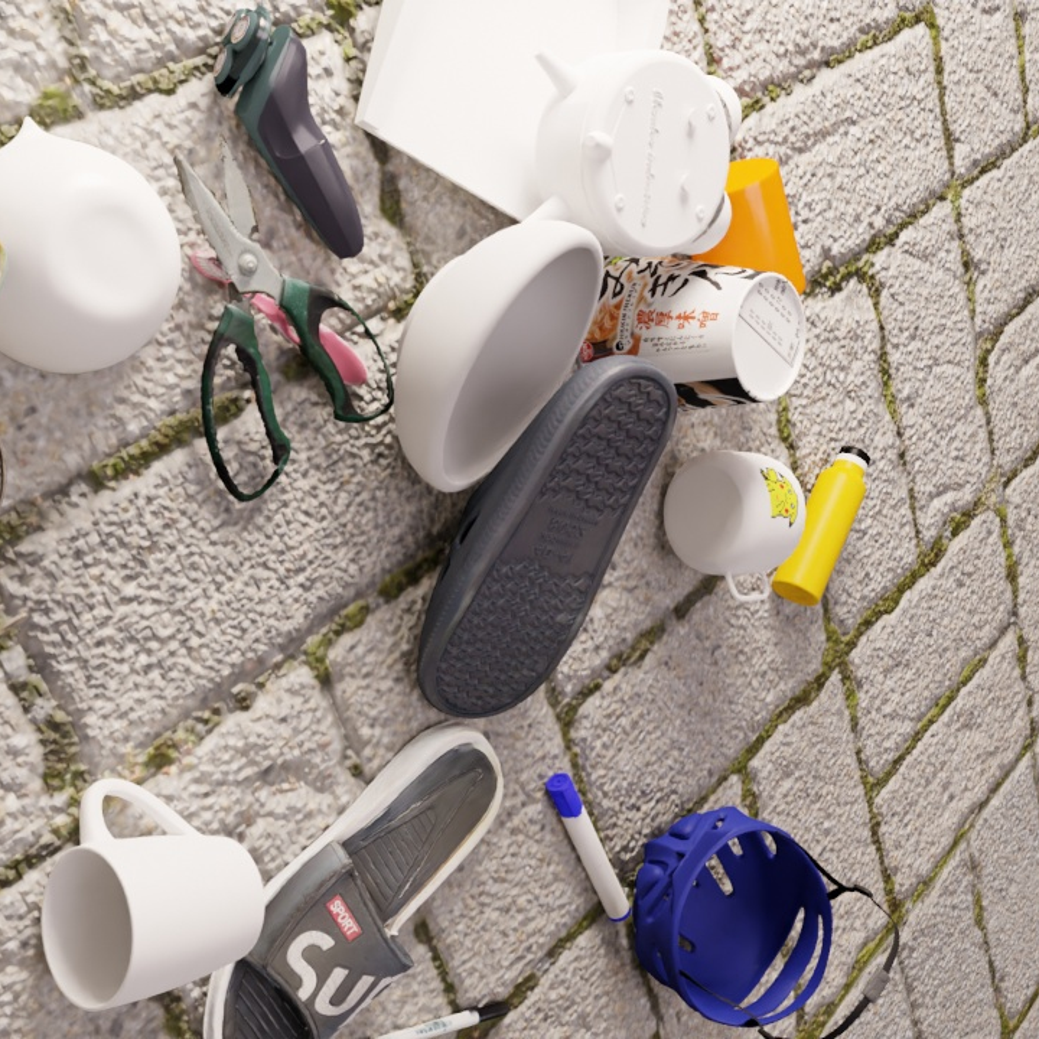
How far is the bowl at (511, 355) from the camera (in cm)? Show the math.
Edges: (591, 232), (406, 457)
Actual size ≈ 17.6 cm
Size in pixels = sqrt((591 - 406)^2 + (457 - 232)^2) = 291 px
Focal length ≈ 1320 px
Depth = focal length * actual size / size in pixels = 1320 * 17.6 / 291 = 79.8 cm
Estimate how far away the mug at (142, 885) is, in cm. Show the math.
Edges: (120, 778), (120, 1006)
Actual size ≈ 12.1 cm
Size in pixels = 1006 - 778 = 228 px
Depth = focal length * actual size / size in pixels = 1320 * 12.1 / 228 = 70.1 cm
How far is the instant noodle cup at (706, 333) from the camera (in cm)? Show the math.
Edges: (592, 318), (804, 350)
Actual size ≈ 15.0 cm
Size in pixels = sqrt((804 - 592)^2 + (350 - 318)^2) = 214 px
Depth = focal length * actual size / size in pixels = 1320 * 15.0 / 214 = 92.5 cm
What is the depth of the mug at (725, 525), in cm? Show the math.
Edges: (663, 517), (806, 517)
Actual size ≈ 10.8 cm
Size in pixels = 806 - 663 = 143 px
Depth = focal length * actual size / size in pixels = 1320 * 10.8 / 143 = 99.7 cm
